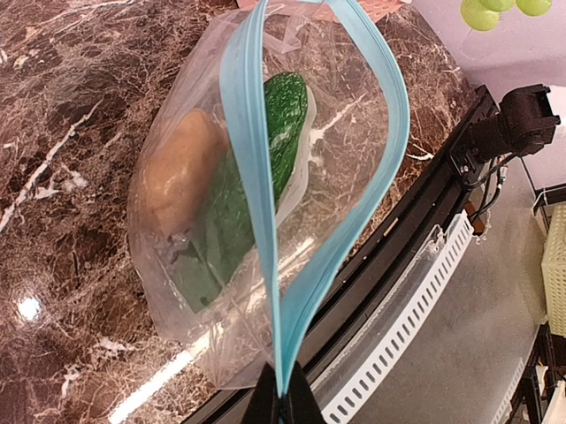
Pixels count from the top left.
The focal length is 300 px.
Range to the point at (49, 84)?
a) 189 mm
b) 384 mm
a
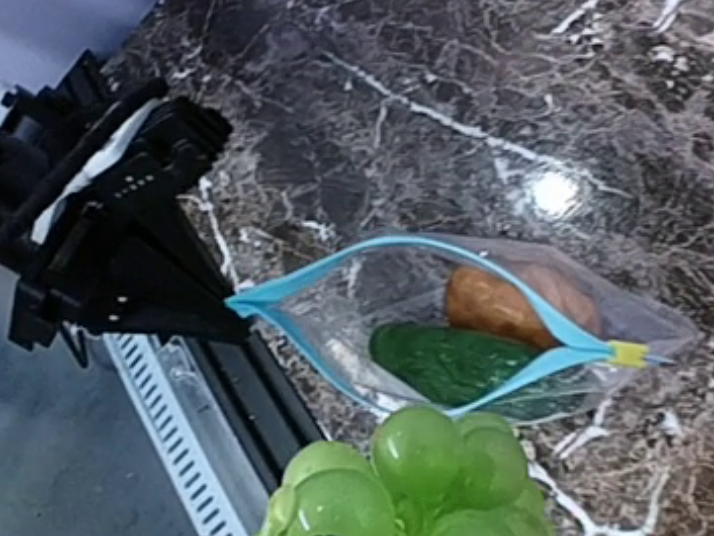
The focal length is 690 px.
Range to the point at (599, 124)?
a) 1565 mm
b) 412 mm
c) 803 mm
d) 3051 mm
b
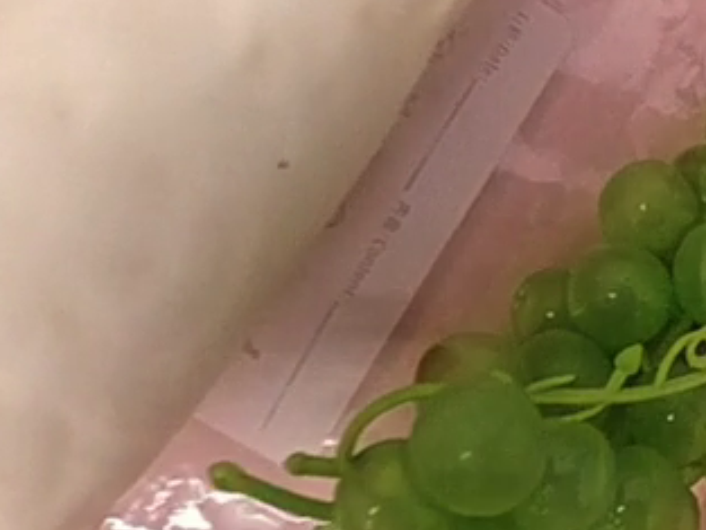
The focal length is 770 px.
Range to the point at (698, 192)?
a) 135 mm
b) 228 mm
a
